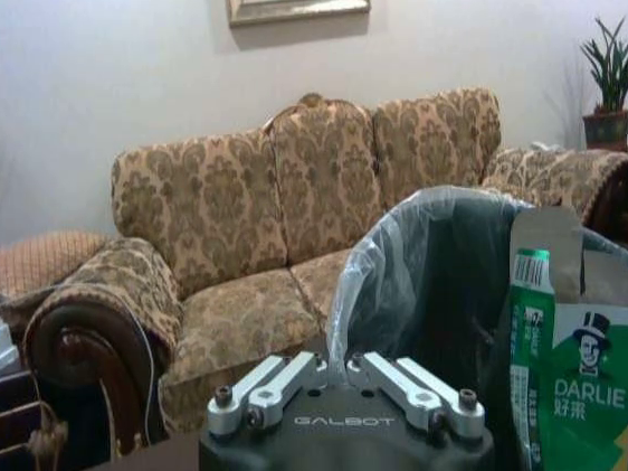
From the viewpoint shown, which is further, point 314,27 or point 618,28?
point 618,28

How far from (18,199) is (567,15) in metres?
3.403

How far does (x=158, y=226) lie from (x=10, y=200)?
2.603 feet

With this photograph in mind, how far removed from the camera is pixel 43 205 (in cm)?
178.5

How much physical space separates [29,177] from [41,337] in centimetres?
100.2

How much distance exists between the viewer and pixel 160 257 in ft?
5.219

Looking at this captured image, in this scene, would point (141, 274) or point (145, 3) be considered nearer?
point (141, 274)

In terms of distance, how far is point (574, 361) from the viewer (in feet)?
0.816

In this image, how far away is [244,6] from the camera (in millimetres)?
1923

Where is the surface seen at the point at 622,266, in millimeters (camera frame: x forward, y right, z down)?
(255, 218, 16)

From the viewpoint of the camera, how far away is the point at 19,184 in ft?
5.743

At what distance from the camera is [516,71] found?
2405 millimetres

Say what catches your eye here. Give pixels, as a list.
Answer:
- green-yellow carton tube (572, 386)

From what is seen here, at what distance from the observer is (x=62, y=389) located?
1152 mm

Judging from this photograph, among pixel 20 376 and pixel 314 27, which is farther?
pixel 314 27

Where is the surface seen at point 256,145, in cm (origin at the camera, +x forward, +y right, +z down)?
(175.9, -28.0, -32.6)

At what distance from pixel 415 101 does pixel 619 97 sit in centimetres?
149.7

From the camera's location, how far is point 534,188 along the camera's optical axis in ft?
5.415
